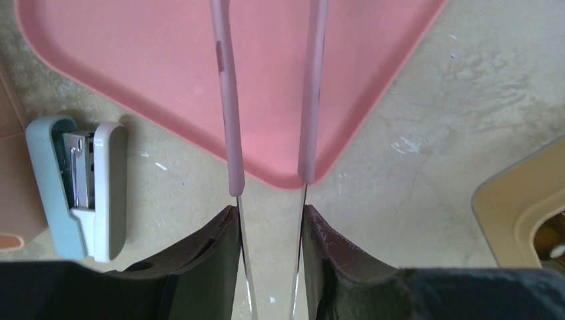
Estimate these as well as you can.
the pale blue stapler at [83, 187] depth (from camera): 189 mm.
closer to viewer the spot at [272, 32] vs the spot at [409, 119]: The spot at [272, 32].
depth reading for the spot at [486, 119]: 225 mm.
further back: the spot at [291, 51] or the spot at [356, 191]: The spot at [356, 191].
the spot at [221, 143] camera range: 209 mm.
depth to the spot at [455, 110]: 220 mm.
